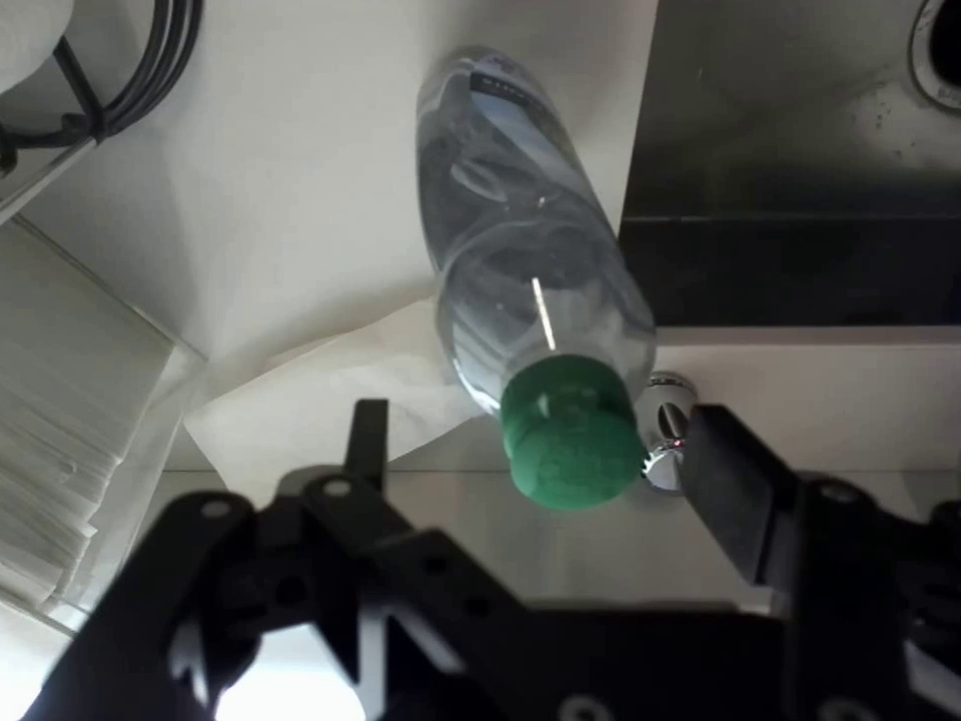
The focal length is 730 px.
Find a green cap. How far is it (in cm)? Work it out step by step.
Pixel: (577, 452)
Edge pixels: (548, 357), (590, 506)
Size in pixels = sqrt((590 - 548)**2 + (506 - 357)**2) = 155 px
True size ~ 3.3 cm
Depth = focal length * true size / size in pixels = 730 * 3.3 / 155 = 15.5 cm
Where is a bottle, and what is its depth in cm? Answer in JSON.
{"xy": [545, 323], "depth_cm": 17.2}
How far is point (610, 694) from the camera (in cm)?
7.2
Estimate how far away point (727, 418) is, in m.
0.150
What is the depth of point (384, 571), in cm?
9.3
